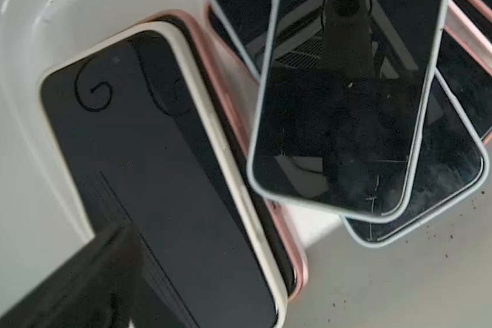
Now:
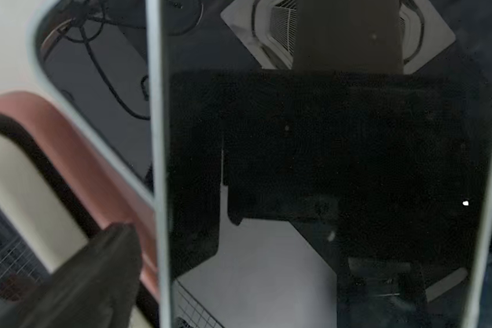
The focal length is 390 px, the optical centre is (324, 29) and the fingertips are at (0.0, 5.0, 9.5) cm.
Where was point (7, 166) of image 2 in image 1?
[181, 41]
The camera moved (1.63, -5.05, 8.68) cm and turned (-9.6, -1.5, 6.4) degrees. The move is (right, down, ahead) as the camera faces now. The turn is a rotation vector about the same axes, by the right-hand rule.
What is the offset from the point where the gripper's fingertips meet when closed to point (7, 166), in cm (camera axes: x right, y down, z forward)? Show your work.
In image 1: (181, 41)
Lens distortion: small
Without the rotation = (181, 41) rotated by (9.6, 1.5, -6.4) degrees = (190, -9)
Disparity in x = 190 − 7 = 183 px
Pixels from centre = 190 − 324 = -134 px
Depth = (focal length × move right − pixels from centre × move ahead) / disparity = (390 × 1.63 − (-134) × 8.68) / 183 = (635.7 − (-1163.12)) / 183 = 1798.82 / 183 = 9.8 cm
Right of the camera ≈ -8.0 cm
Down from the camera ≈ 3.3 cm
From the fingertips = (right, down, depth) − fingertips = (-8.0, 3.3, 9.8) − (0.0, 5.0, 9.5) = (-8.0, -1.7, 0.3) cm
Between the fingers? no
